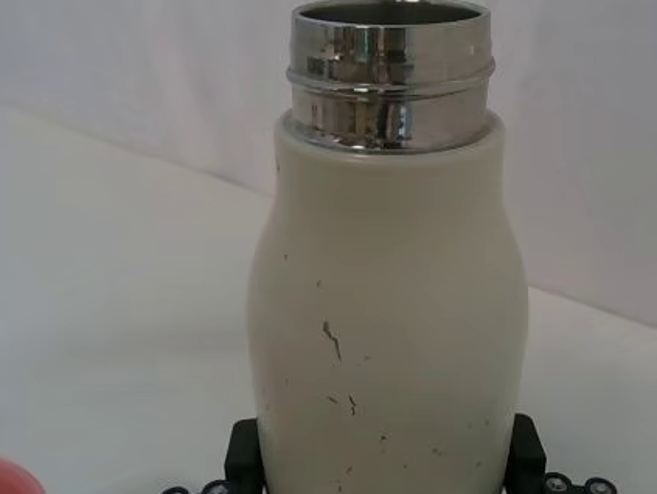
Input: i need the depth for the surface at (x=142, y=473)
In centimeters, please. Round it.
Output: 31cm.
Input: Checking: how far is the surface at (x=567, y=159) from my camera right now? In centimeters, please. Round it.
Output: 42cm.
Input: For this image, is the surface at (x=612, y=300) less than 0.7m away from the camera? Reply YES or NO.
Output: YES.
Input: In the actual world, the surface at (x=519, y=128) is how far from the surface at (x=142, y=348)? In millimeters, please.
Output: 293mm.
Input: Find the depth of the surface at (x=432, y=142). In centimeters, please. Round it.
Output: 11cm.
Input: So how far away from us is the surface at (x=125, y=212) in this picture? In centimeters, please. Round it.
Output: 54cm.
